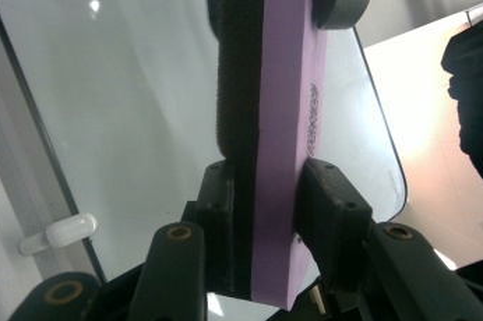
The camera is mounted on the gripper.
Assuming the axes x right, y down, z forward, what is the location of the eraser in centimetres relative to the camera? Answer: (1.1, -1.8, 8.7)
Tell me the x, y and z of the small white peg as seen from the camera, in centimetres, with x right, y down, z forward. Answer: (-8.8, 3.2, 14.8)
